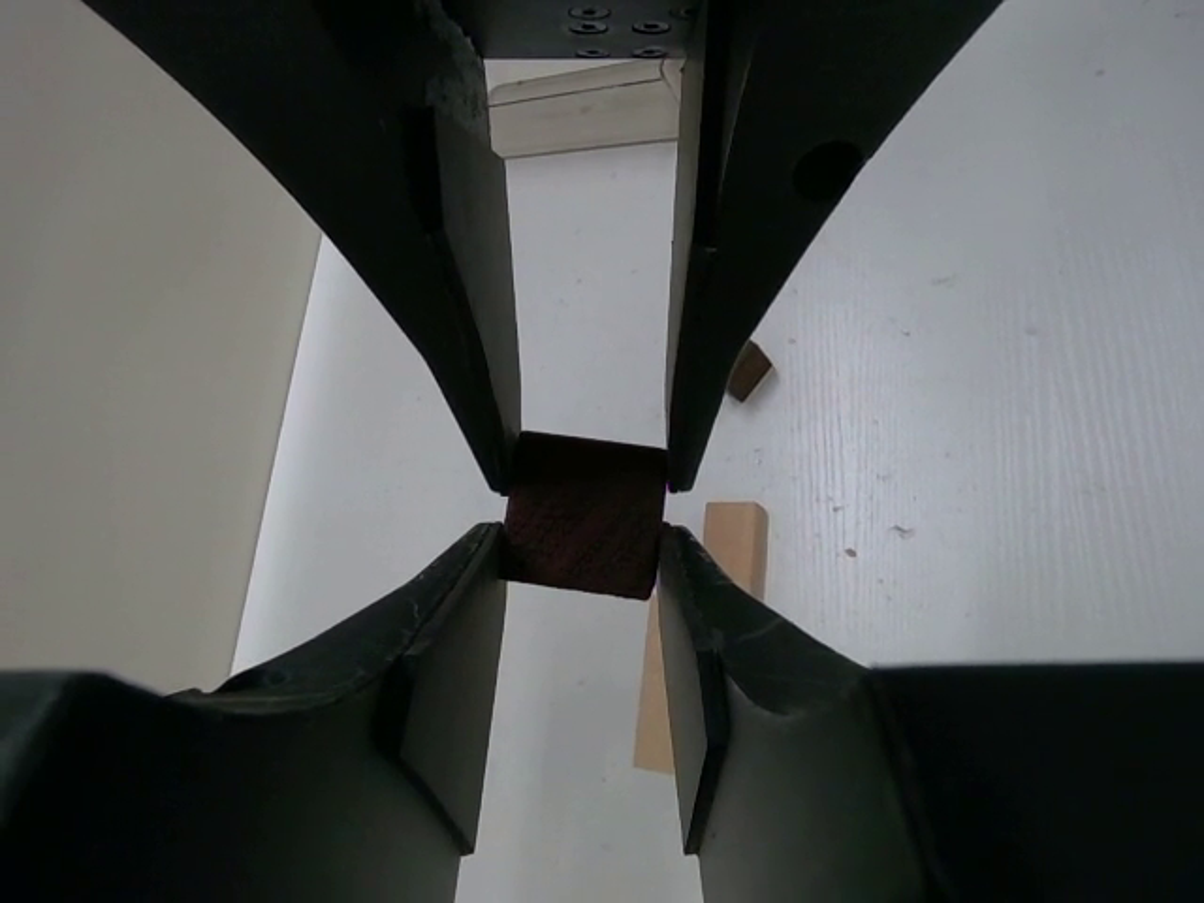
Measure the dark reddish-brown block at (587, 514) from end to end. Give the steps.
Physical size ≈ 2.9 cm
Edges: (509, 504), (662, 525)
Size in pixels = √((662 − 509)² + (525 − 504)²) = 154 px
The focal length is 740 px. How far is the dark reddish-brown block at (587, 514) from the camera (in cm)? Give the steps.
Depth = focal length × physical size / size in pixels = 740 × 2.9 / 154 = 13.9 cm
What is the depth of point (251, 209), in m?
0.64
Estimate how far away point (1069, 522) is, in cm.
33.7
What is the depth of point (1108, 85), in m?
0.38
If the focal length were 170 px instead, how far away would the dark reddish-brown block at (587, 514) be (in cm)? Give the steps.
Depth = focal length × physical size / size in pixels = 170 × 2.9 / 154 = 3.2 cm
